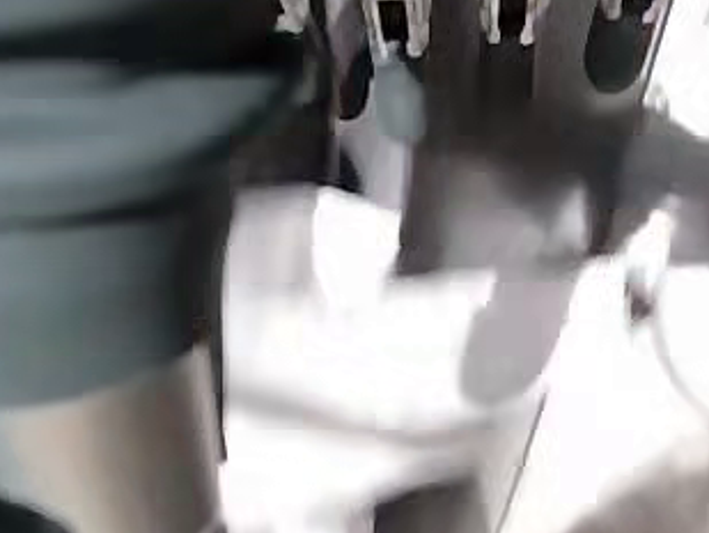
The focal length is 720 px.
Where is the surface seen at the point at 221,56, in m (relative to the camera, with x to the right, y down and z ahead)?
(-0.010, -0.016, 0.057)

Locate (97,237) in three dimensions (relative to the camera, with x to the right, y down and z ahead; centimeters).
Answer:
(-2.0, -0.2, 5.9)

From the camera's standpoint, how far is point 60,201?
5.6cm

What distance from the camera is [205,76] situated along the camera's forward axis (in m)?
0.057

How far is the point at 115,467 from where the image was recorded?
70 millimetres

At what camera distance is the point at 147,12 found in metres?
0.051

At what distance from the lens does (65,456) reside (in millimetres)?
68

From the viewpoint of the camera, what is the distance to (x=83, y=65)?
0.053m

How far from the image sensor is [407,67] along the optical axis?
0.222 m

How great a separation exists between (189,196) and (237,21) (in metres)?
0.014

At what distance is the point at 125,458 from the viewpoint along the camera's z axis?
6.9cm
